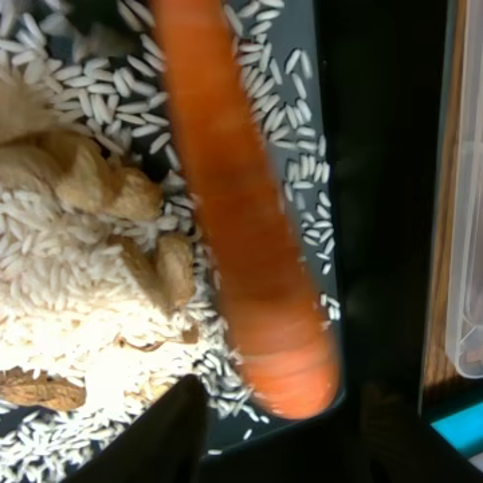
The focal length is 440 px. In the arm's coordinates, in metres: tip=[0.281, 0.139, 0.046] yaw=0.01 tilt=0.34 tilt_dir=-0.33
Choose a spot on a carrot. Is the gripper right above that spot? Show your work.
Carrot: pixel (196, 74)
Going straight down, the gripper lands at: (230, 266)
Offset right in the image: about -0.005 m
Offset up in the image: about 0.058 m
Image right, in the arm's axes = (cos(yaw), sin(yaw)) = (cos(0.01), sin(0.01)) = (1.000, 0.010)
Image up, in the arm's axes = (-sin(yaw), cos(yaw)) = (-0.010, 1.000)
Move = offset right * image right + offset up * image up = -0.005 * (1.000, 0.010) + 0.058 * (-0.010, 1.000) = (-0.006, 0.058) m
Goal = tip + move = (0.281, 0.139) + (-0.006, 0.058) = (0.275, 0.197) m
Length of the move = sqrt((-0.006)^2 + 0.058^2) = 0.058 m
Lined up (within 0.02 m)? 0.058 >= 0.02, so no
